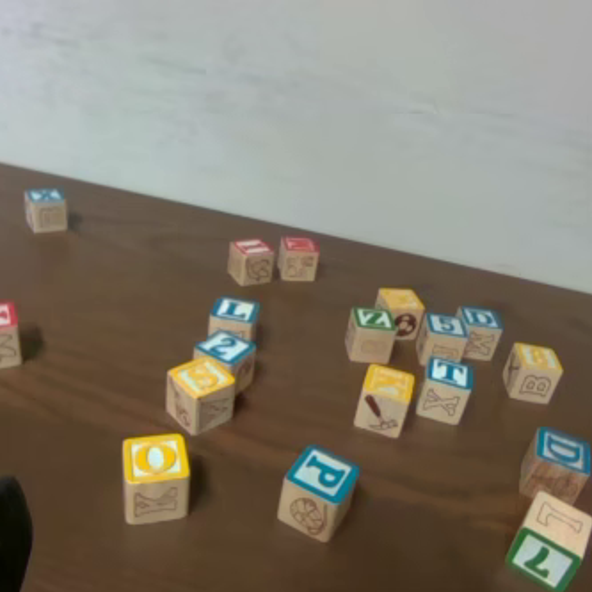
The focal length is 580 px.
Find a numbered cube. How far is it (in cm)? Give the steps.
Location: (552, 543)
Edges: (533, 578), (569, 505)
Span in pixels = √((569 − 533)² + (578 − 505)²) = 81 px
Physical span ≈ 4.1 cm
Depth = focal length × physical span / span in pixels = 580 × 4.1 / 81 = 29.4 cm
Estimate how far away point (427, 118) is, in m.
0.55
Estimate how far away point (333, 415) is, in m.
0.37
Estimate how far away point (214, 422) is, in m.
0.34
